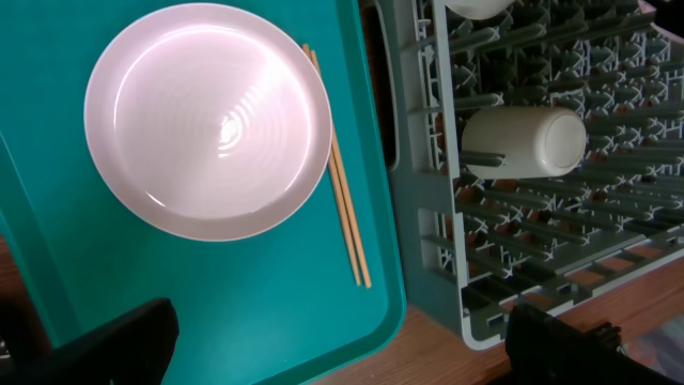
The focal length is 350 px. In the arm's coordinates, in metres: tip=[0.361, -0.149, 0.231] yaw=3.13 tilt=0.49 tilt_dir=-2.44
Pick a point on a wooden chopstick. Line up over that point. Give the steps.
Wooden chopstick: pixel (338, 174)
Spot straight below the gripper: (246, 196)
Error right in the picture ~ 0.088 m
Error up in the picture ~ 0.017 m
Picture right, in the arm's axes = (cos(yaw), sin(yaw)) = (cos(3.13), sin(3.13)) = (-1.000, 0.012)
Picture up, in the arm's axes = (-sin(yaw), cos(yaw)) = (-0.012, -1.000)
Move = error right * picture right + error up * picture up = 0.088 * (-1.000, 0.012) + 0.017 * (-0.012, -1.000) = (-0.088, -0.016) m
Goal = tip + move = (0.361, -0.149) + (-0.088, -0.016) = (0.273, -0.165) m
Distance to move = sqrt((-0.088)**2 + (-0.016)**2) = 0.089 m
Lined up already (within 0.02 m)? 0.089 >= 0.02, so no
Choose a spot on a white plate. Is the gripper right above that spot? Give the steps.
White plate: pixel (207, 112)
Spot straight below the gripper: (246, 196)
Error right in the picture ~ -0.028 m
Error up in the picture ~ 0.072 m
Picture right, in the arm's axes = (cos(yaw), sin(yaw)) = (cos(3.13), sin(3.13)) = (-1.000, 0.012)
Picture up, in the arm's axes = (-sin(yaw), cos(yaw)) = (-0.012, -1.000)
Move = error right * picture right + error up * picture up = -0.028 * (-1.000, 0.012) + 0.072 * (-0.012, -1.000) = (0.027, -0.072) m
Goal = tip + move = (0.361, -0.149) + (0.027, -0.072) = (0.388, -0.221) m
Distance to move = sqrt(0.027**2 + (-0.072)**2) = 0.077 m
Lined up (within 0.02 m)? 0.077 >= 0.02, so no
